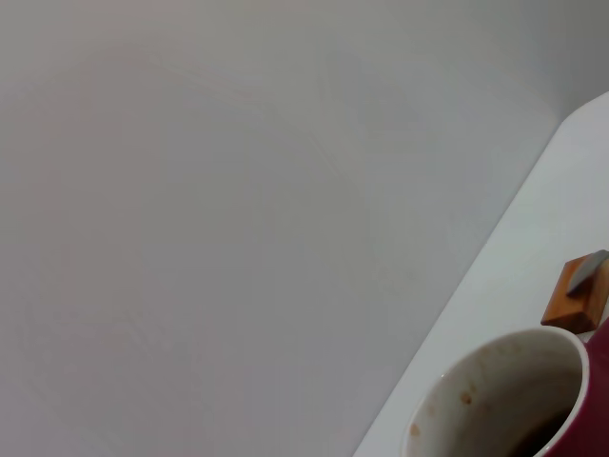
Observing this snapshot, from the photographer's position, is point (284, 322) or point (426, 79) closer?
point (284, 322)

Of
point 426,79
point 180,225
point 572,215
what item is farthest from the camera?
point 426,79

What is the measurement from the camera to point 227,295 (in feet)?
1.399

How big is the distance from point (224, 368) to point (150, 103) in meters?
0.197

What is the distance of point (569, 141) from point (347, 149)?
272mm

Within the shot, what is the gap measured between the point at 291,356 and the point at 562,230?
0.247 metres

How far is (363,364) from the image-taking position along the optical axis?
1.570ft

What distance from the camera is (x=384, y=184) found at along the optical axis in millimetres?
515

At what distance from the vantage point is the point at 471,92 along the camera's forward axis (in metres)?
0.582

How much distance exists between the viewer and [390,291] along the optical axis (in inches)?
19.89

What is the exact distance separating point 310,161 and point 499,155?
225 mm

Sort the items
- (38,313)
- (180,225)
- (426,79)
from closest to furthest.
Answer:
(38,313) < (180,225) < (426,79)

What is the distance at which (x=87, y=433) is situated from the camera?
358 millimetres

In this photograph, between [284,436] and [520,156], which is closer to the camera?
[284,436]

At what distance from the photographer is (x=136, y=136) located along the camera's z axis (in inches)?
16.10

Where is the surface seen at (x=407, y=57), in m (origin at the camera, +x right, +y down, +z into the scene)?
(0.102, -0.162, 0.545)

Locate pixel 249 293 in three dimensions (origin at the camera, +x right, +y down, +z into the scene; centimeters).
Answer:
(-3.6, 4.7, 43.6)

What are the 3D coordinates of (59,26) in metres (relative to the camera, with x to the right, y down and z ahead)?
(-0.160, -0.138, 0.393)

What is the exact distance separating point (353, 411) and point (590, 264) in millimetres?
208

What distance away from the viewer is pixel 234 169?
1.453 feet

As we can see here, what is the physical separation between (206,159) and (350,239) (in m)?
0.139

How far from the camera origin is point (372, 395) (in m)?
0.479

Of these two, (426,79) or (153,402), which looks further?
(426,79)
